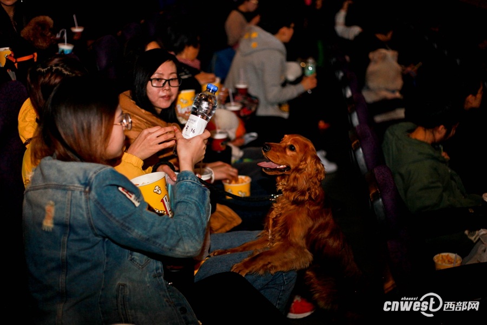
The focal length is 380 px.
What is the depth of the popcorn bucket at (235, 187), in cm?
271.1
